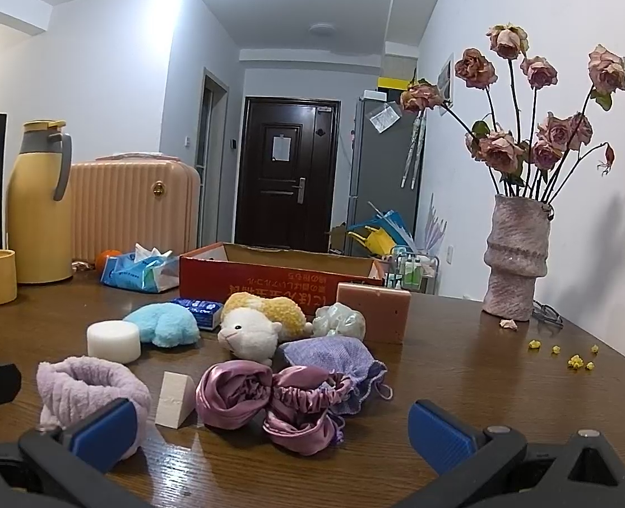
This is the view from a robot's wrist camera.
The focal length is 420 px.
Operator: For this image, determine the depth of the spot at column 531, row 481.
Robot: 75 mm
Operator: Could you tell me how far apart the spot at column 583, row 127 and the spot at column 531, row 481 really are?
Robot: 768 mm
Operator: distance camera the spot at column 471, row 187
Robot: 1832 mm
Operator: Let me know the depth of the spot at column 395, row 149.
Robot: 3228 mm
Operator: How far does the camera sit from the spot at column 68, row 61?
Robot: 2830 mm
